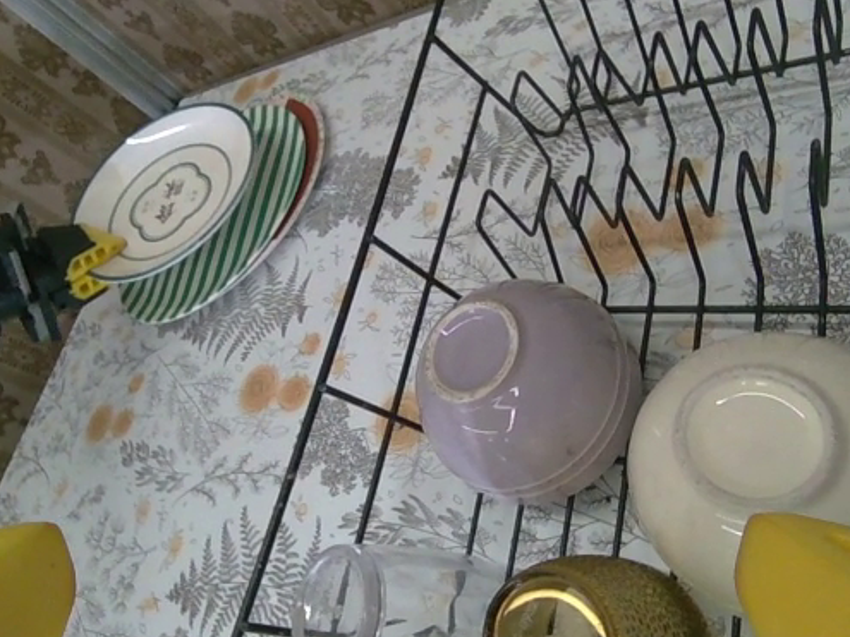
Q1. Which side of the frame, right or left, would you cut away to lose the amber cup at (600, 632) while keeping the upturned cream cup at (761, 443)?
A1. Left

Q2. Which side edge of the image is the amber cup at (600, 632) not close to, left or right?
A2. Left

Q3. Cutting the print down the middle and keeping only the right piece, would you still have most of the upturned cream cup at (761, 443)?
A3. Yes

